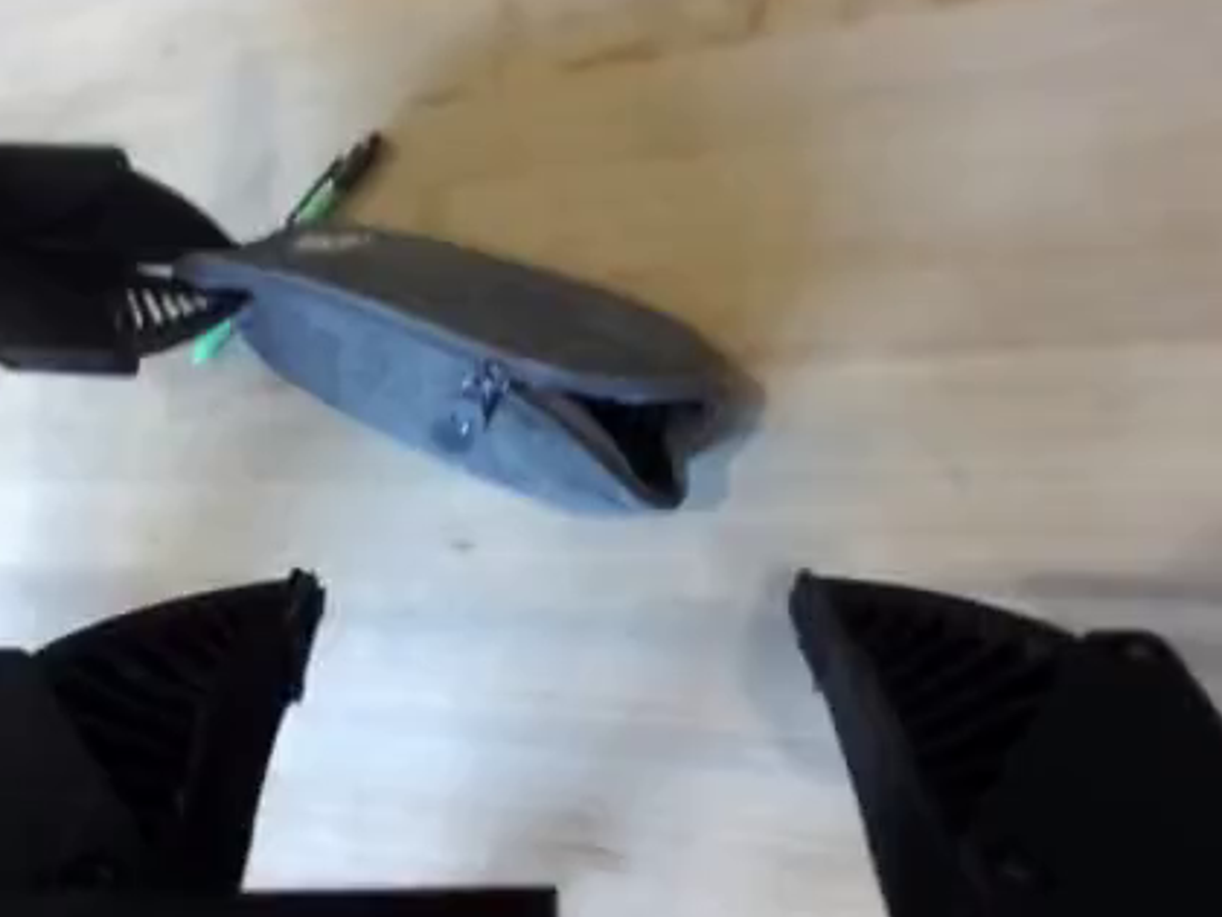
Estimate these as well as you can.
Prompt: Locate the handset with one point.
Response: can't see any handset

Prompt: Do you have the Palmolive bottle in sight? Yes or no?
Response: no

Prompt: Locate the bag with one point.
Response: 446,318

